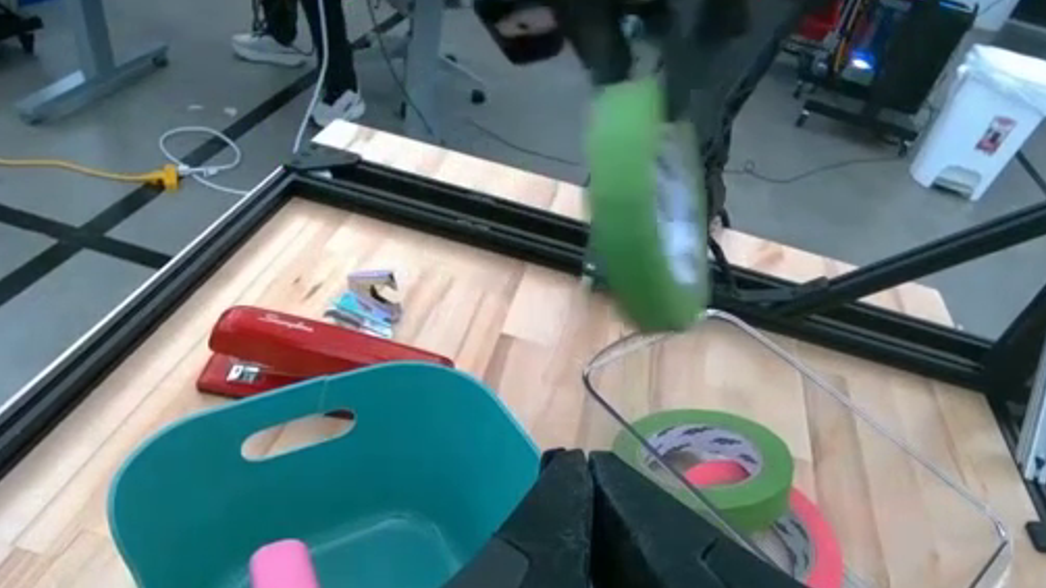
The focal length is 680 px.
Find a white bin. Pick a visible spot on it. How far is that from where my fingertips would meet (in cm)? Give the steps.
Where the fingertips would meet: at (592, 487), depth: about 11.0 cm
White bin: at (992, 115), depth: about 310.5 cm
Ahead = object depth - fingertip depth = 310.5 - 11.0 = 299.5 cm
Right of the fingertips: about 214.8 cm
Down from the fingertips: about -120.6 cm
Straight-line distance = sqrt(ahead^2 + right^2 + down^2) = sqrt(299.5^2 + 214.8^2 + (-120.6)^2) = 387.8 cm
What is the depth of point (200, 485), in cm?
33.3
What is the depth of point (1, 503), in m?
0.390
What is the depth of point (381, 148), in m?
0.778
